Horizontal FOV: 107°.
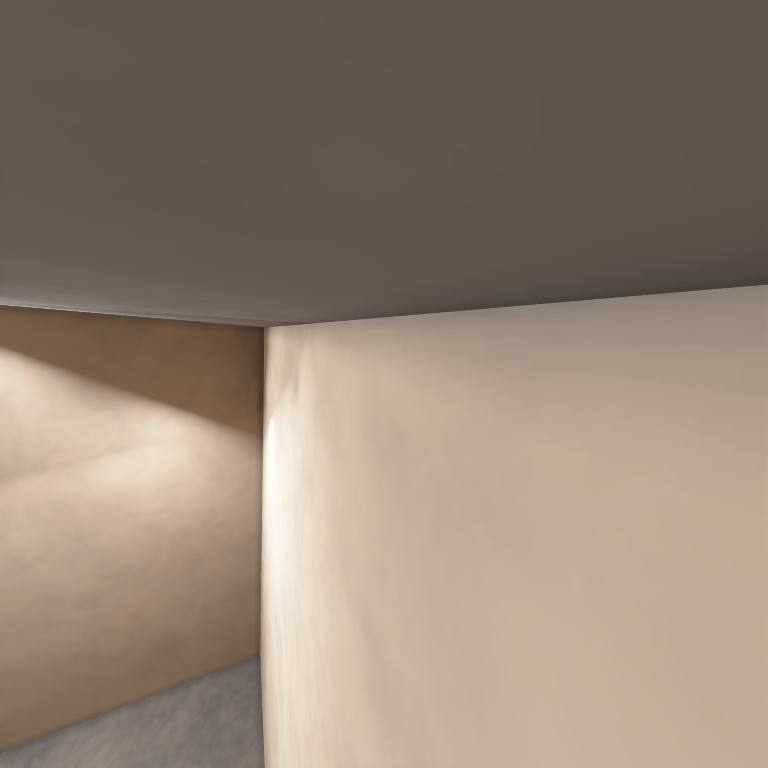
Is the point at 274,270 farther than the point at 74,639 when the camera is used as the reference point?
No

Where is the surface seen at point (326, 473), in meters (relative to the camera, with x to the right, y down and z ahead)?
(-0.071, 0.110, 0.350)

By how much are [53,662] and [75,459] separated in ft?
3.70

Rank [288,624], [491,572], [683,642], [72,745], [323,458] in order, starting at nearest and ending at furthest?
[683,642] → [491,572] → [323,458] → [288,624] → [72,745]

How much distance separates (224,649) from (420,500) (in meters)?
2.65

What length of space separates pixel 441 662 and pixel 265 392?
5.075 ft

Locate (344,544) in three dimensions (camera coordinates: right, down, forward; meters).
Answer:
(-0.040, 0.161, 0.285)

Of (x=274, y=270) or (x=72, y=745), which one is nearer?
(x=274, y=270)

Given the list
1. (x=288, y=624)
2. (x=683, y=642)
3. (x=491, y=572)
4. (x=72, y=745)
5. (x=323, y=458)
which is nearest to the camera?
(x=683, y=642)

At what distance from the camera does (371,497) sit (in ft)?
0.73

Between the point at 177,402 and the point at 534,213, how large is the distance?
1.89 meters

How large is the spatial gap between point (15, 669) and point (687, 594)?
9.044ft

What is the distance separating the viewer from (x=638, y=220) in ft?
0.11

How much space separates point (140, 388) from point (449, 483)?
6.048 feet

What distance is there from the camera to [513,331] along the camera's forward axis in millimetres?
105

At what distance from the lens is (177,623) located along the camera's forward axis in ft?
5.69

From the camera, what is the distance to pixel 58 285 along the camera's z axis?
0.16 metres

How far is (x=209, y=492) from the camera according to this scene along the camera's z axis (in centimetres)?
168.5

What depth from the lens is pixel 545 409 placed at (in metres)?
0.09

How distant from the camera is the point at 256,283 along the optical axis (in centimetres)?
9.8

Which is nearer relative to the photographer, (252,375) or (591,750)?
(591,750)

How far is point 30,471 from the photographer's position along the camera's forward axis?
133.8cm

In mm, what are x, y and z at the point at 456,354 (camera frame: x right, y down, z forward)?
(34, -14, 133)
